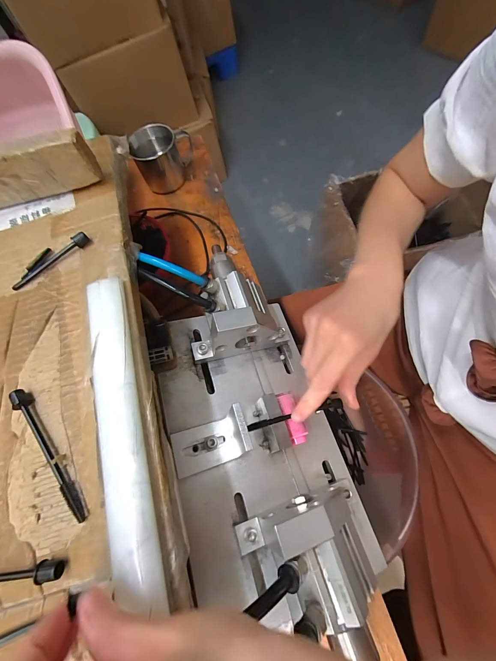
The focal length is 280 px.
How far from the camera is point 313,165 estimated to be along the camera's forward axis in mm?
1758

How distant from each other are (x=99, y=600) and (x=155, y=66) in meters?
1.336

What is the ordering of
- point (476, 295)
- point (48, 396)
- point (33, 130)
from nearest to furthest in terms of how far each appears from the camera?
point (48, 396)
point (476, 295)
point (33, 130)

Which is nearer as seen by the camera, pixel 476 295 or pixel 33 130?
pixel 476 295

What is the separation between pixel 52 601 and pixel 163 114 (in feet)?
5.048

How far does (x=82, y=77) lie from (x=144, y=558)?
1346 millimetres

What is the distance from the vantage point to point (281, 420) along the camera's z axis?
25.2 centimetres

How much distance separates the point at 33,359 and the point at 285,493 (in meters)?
0.237

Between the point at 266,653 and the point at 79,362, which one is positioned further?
the point at 79,362

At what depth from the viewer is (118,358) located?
0.625 ft

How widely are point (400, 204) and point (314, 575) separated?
37.0 centimetres

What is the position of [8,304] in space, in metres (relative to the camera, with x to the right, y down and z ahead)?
(-0.200, -0.022, 0.232)

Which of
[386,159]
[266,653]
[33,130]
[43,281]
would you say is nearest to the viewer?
[266,653]

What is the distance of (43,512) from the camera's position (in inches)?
6.87

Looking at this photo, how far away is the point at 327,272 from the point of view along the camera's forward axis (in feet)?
2.608

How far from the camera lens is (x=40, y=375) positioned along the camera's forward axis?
0.676ft

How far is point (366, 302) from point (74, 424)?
236mm

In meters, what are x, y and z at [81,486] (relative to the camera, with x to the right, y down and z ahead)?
(-0.106, 0.099, 0.177)

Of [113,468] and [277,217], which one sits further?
[277,217]

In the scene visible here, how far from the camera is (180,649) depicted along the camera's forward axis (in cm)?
10.0

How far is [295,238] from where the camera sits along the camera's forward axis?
1316mm

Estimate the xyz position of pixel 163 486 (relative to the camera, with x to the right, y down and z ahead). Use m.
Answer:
(-0.052, 0.097, 0.173)

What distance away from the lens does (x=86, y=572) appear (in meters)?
0.161
